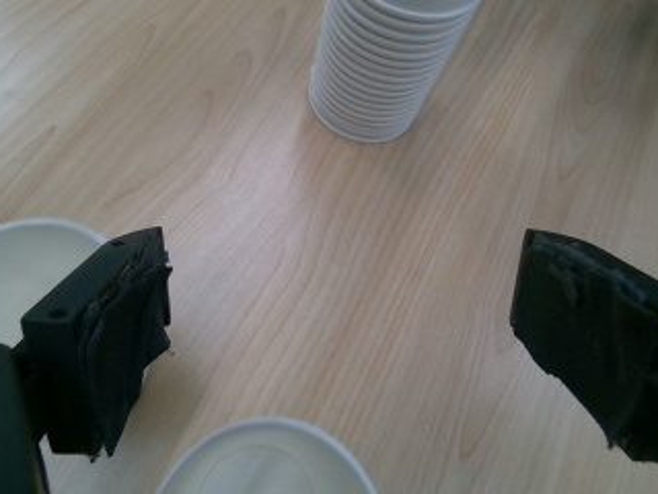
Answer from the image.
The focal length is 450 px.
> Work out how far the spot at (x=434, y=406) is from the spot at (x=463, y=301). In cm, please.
6.0 centimeters
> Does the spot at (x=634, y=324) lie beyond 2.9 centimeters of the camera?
yes
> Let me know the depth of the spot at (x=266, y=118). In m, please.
0.278 meters
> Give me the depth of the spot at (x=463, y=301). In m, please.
0.254 meters
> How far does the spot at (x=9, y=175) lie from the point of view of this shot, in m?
0.232 meters
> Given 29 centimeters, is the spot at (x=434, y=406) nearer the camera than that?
yes
